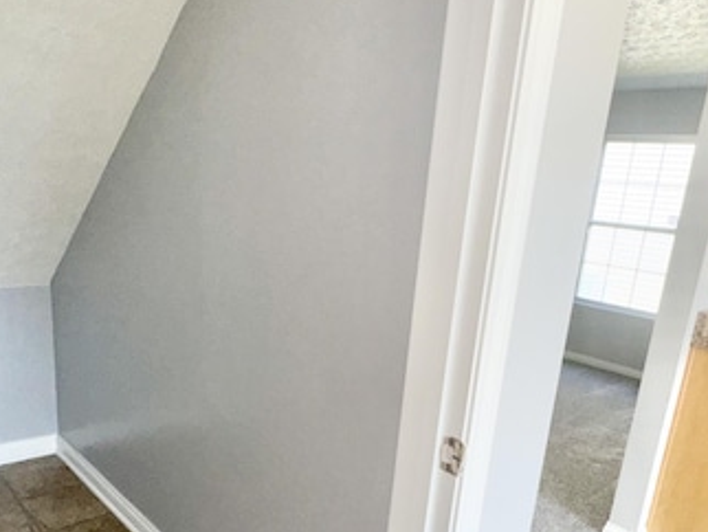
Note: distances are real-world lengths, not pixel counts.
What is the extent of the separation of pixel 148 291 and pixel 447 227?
135cm

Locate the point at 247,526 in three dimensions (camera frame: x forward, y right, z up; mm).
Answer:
(1471, -300, -753)

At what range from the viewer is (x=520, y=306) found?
81cm

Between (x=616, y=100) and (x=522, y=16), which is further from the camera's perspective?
(x=616, y=100)

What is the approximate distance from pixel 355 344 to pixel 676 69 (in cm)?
423

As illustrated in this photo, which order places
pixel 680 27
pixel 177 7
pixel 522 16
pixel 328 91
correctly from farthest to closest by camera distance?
pixel 680 27, pixel 177 7, pixel 328 91, pixel 522 16

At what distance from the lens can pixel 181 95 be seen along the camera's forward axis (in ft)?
5.55

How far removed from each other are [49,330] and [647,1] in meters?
3.47

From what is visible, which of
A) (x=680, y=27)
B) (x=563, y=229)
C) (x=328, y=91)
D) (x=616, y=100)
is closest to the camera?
(x=563, y=229)

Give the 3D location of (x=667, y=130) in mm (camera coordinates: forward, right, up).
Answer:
(4537, 2679, 1106)

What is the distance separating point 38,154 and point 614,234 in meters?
4.52

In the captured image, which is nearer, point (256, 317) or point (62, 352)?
point (256, 317)

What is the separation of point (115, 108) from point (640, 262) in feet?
14.3

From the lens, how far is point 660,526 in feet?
6.49

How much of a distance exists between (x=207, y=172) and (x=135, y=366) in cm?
83

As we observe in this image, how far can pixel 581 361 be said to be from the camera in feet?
16.0

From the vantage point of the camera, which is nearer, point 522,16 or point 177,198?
point 522,16

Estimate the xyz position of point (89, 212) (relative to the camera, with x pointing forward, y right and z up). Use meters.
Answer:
(2.22, -0.98, 0.17)

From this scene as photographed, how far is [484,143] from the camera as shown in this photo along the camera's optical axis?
0.75 meters

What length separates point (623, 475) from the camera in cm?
204

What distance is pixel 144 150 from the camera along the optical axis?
1.88 meters

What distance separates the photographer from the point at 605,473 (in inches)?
105

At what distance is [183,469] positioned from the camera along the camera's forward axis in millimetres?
1743
